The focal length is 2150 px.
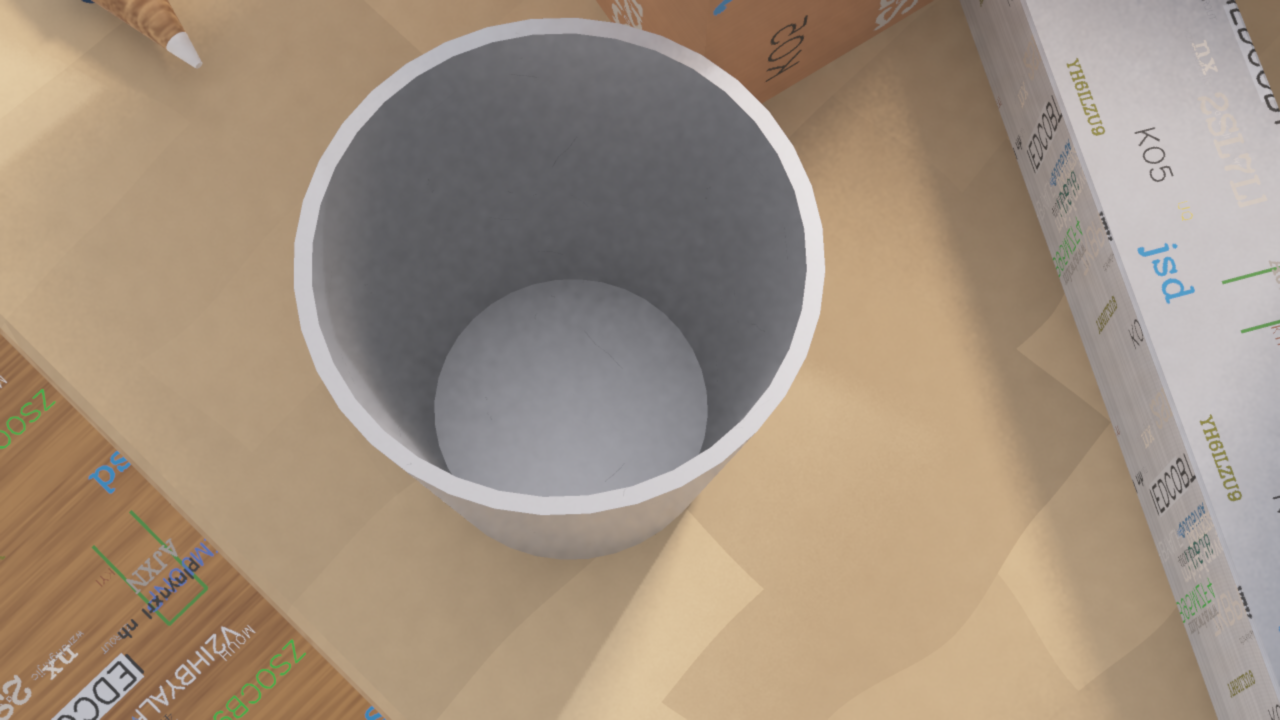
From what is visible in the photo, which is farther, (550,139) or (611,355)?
(611,355)

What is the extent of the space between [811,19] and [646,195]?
0.058m

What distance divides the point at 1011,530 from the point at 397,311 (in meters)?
0.133

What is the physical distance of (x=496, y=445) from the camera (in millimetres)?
440

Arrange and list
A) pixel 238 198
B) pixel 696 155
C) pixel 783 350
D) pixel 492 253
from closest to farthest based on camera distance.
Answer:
pixel 783 350
pixel 696 155
pixel 492 253
pixel 238 198

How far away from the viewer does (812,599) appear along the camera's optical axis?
43.4 cm

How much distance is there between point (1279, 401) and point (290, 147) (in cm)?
21.1

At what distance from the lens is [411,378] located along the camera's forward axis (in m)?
0.424

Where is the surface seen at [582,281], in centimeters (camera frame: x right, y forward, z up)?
(-1.2, 45.1, 1.6)

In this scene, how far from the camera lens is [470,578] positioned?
1.427ft

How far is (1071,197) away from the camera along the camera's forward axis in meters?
0.433

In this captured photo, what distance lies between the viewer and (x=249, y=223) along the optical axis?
1.505 feet

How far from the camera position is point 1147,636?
0.432m

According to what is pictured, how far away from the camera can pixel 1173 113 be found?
0.425 metres

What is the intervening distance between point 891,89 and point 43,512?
3.221 feet

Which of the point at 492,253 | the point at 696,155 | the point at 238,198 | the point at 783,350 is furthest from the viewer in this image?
the point at 238,198

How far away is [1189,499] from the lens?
0.409 m

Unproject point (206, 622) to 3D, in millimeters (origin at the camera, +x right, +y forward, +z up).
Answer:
(-266, 1320, -161)

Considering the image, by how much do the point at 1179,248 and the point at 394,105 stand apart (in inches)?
6.09

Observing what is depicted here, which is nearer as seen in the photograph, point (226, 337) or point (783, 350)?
point (783, 350)

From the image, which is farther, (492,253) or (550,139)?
(492,253)

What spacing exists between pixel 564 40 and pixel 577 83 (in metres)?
0.013

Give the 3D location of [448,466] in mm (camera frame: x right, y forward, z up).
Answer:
(-39, 438, -22)
